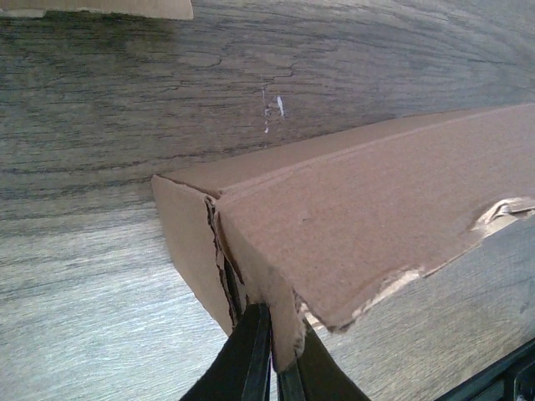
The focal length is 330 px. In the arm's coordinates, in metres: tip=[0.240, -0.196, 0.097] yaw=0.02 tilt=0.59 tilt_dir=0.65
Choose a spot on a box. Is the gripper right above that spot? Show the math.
Box: pixel (369, 208)
Where the gripper would land: (191, 253)
Error right in the picture ≈ 0.026 m
Error up in the picture ≈ 0.032 m
Picture right, in the arm's axes = (cos(yaw), sin(yaw)) = (cos(0.02), sin(0.02)) = (1.000, 0.020)
Picture up, in the arm's axes = (-sin(yaw), cos(yaw)) = (-0.020, 1.000)
Move = error right × picture right + error up × picture up = 0.026 × (1.000, 0.020) + 0.032 × (-0.020, 1.000) = (0.025, 0.033) m
New position = tip + move = (0.240, -0.196) + (0.025, 0.033) = (0.265, -0.163) m
Distance to move = √(0.025² + 0.033²) = 0.041 m
Lined up (within 0.02 m)? 0.041 ≥ 0.02, so no
